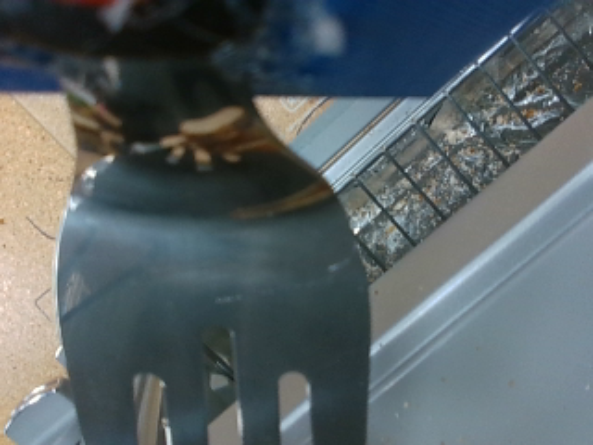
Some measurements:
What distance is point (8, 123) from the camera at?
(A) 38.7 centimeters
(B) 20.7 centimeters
(A)
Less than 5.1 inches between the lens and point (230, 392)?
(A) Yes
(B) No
(B)
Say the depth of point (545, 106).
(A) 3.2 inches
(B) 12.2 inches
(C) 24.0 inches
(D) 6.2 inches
(B)
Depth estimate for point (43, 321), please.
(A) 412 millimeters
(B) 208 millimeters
(A)
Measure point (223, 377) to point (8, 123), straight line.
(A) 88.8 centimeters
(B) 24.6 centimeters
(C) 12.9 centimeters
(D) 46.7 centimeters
(B)
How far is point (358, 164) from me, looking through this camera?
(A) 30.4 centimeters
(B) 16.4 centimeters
(A)
